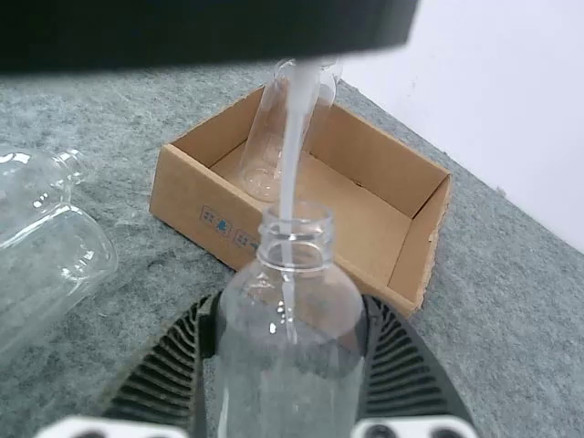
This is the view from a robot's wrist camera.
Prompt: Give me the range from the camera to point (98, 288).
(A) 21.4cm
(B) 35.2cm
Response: A

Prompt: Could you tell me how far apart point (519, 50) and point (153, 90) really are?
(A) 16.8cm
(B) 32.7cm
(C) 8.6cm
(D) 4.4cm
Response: B

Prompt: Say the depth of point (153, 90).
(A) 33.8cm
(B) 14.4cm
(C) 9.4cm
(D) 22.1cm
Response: A

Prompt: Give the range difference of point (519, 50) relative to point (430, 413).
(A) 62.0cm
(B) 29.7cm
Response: B

